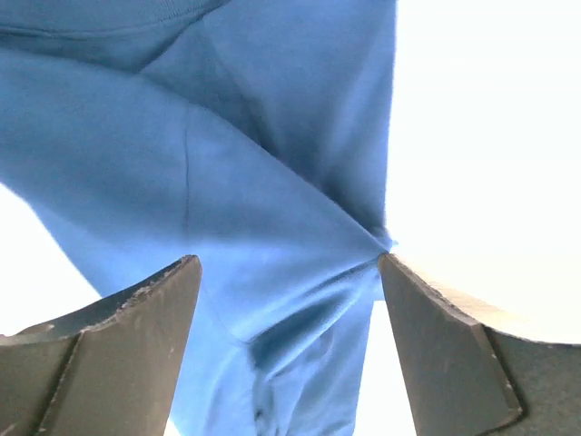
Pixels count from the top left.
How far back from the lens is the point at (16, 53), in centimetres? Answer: approx. 15.0 cm
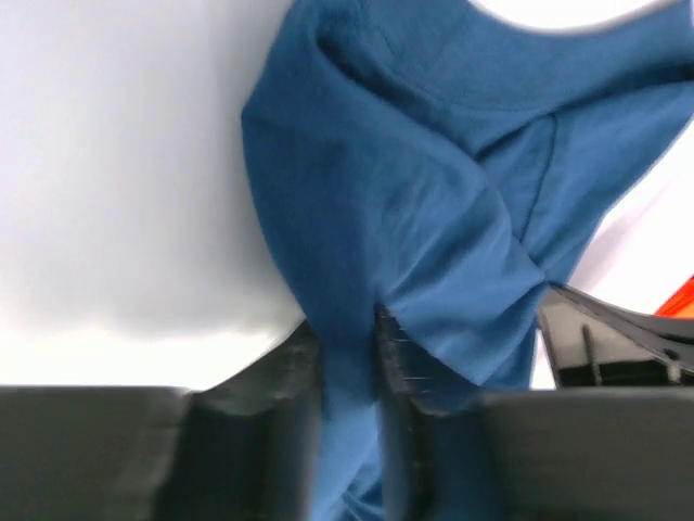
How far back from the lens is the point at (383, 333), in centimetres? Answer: approx. 11.4 cm
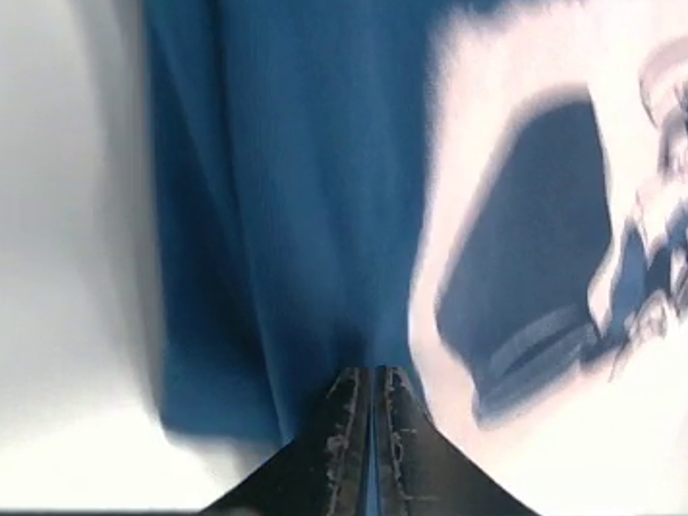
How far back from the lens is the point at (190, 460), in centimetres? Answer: approx. 16.0 cm
